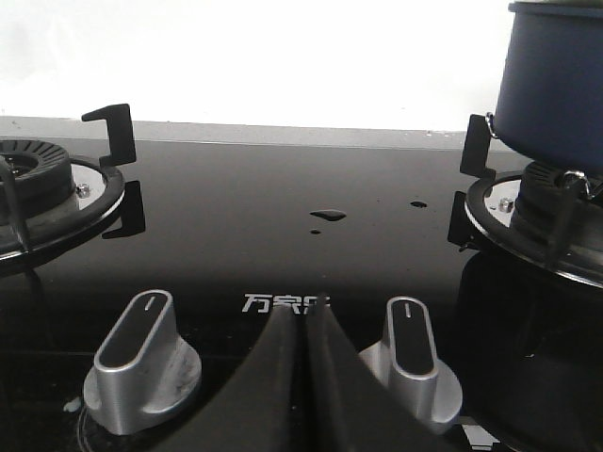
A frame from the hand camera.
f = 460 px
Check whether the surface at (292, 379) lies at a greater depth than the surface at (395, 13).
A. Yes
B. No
B
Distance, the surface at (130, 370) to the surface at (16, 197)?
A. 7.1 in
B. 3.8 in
A
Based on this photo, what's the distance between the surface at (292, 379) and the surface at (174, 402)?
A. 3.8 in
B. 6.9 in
A
